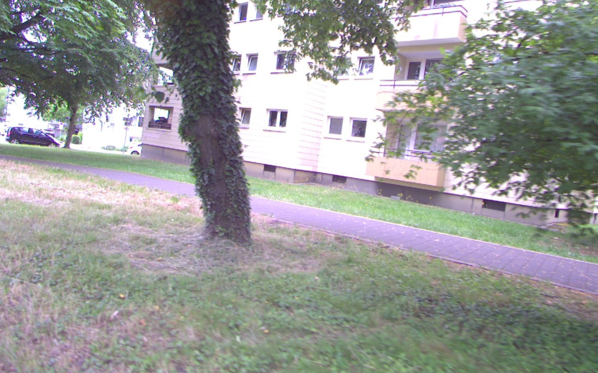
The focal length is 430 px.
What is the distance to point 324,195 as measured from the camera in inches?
618

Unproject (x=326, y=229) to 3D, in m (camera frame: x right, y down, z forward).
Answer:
(0.51, 0.76, 8.05)

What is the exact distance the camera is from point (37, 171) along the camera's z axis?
1201 centimetres

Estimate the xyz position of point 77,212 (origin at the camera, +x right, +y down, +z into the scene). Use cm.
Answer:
(-341, 39, 665)

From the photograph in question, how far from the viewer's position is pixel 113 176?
44.3ft

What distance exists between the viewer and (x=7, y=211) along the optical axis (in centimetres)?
612

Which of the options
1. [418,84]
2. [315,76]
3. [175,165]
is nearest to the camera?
[418,84]

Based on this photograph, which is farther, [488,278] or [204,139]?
[488,278]

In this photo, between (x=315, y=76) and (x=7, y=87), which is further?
(x=7, y=87)

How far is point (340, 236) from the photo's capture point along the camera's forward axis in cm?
757

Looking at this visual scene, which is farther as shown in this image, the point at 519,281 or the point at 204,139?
the point at 519,281

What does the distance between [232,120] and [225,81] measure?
46 cm

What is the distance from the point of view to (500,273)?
6219 mm

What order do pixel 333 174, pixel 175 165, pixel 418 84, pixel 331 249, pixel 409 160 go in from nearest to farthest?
1. pixel 418 84
2. pixel 331 249
3. pixel 409 160
4. pixel 333 174
5. pixel 175 165

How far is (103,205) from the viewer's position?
24.4 feet

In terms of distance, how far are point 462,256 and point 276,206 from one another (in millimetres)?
4880

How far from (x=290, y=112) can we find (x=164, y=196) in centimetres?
1049

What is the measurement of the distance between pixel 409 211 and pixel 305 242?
7.10 metres

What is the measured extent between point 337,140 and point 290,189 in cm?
443

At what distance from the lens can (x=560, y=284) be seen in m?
5.97

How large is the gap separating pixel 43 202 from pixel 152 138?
20.8m

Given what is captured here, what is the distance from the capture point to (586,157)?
2659 mm

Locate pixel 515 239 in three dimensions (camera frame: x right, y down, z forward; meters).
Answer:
(4.96, 1.17, 9.92)
